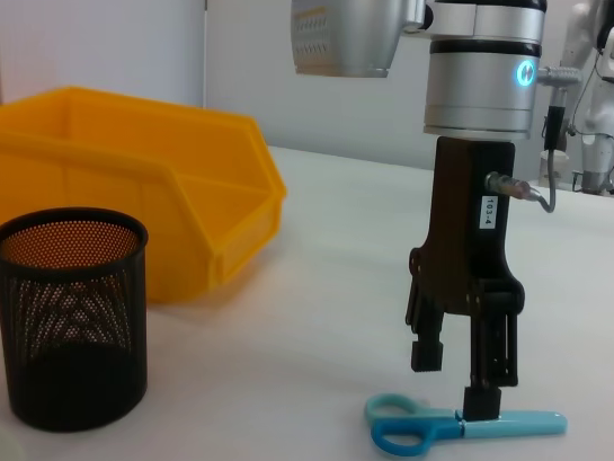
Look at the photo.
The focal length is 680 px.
From where the picture was taken, the spot at [122, 427] is about 39.9 centimeters away.
Between the spot at [68, 338] and the spot at [153, 348], the greater distance from the camera belongs to the spot at [153, 348].
The spot at [261, 442] appears at a camera distance of 39.6 centimeters.
